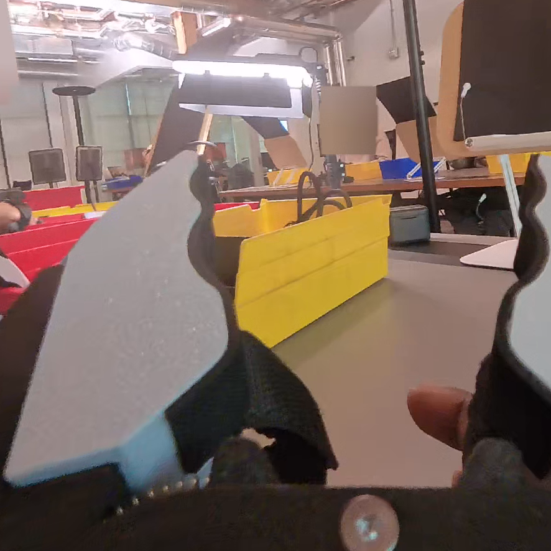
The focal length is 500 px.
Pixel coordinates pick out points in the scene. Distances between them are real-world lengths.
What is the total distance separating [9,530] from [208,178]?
7.5cm

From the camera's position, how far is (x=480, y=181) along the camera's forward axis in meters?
1.89

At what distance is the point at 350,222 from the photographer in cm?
53.4

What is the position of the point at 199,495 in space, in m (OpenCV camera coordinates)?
(-0.007, 0.022, 0.060)

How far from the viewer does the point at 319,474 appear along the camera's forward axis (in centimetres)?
19.4

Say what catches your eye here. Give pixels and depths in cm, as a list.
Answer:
- yellow bin (314, 259): 48.9 cm
- grey table (418, 329): 44.8 cm
- red bin (43, 239): 74.9 cm
- black lamp pole (412, 38): 171.0 cm

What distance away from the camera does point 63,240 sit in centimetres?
76.8

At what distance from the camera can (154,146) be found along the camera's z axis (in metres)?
1.56

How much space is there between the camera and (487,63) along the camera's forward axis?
60.8cm

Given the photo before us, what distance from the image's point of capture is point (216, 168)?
13.353ft

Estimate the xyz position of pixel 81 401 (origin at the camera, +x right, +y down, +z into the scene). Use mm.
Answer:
(-24, 15, 75)

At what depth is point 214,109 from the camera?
3.636 ft
